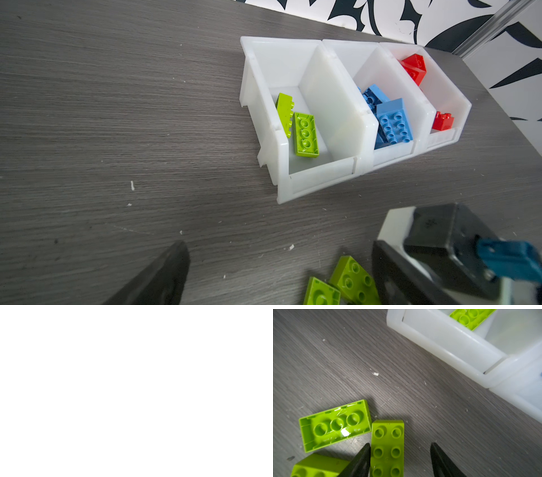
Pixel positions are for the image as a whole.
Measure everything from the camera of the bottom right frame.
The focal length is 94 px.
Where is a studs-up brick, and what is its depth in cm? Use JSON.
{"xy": [388, 454], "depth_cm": 8.8}
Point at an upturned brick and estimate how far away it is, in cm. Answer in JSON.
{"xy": [335, 425], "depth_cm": 9.8}
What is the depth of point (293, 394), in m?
0.106
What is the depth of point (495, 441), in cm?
11.8
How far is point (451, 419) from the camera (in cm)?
11.6
